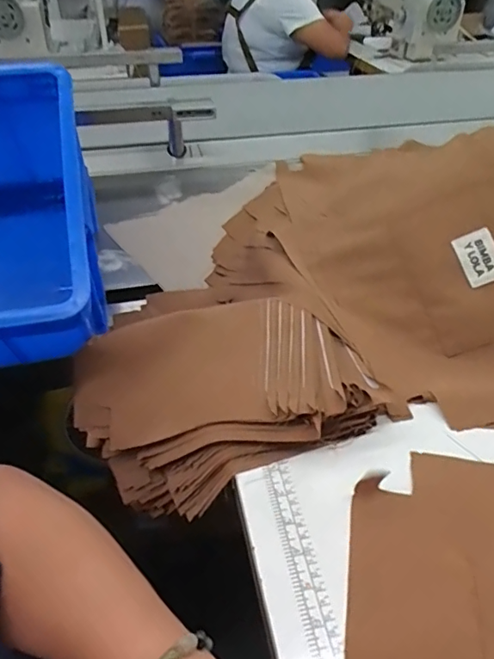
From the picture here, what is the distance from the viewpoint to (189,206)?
790 mm

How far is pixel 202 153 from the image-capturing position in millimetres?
840

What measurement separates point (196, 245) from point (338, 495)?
461mm

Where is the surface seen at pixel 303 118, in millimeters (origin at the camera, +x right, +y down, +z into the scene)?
(113, -422, 992)

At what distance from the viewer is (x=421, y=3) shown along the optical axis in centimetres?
159.6

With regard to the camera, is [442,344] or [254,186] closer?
[442,344]

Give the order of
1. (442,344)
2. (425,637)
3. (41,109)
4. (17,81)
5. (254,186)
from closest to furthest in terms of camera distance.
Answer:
1. (425,637)
2. (442,344)
3. (17,81)
4. (41,109)
5. (254,186)

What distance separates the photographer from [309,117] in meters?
0.999

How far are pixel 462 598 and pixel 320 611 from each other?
0.324ft

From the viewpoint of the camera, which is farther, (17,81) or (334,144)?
(334,144)

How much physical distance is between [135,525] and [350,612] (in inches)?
22.89

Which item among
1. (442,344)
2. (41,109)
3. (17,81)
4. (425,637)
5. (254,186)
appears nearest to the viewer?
(425,637)

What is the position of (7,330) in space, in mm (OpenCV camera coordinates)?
(-236, 1, 489)

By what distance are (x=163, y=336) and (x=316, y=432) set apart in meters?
0.199

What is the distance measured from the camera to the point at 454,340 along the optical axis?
1.736ft

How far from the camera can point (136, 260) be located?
2.448 ft

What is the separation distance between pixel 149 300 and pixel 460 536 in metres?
0.496

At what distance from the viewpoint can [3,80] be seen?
2.007 feet

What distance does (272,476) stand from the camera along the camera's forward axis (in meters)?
0.427

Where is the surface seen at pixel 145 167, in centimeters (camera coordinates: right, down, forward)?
(-17.0, -27.1, 83.0)

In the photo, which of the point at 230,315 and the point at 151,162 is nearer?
the point at 230,315

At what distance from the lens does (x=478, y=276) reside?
53.9cm

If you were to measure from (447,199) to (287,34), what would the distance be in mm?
1415
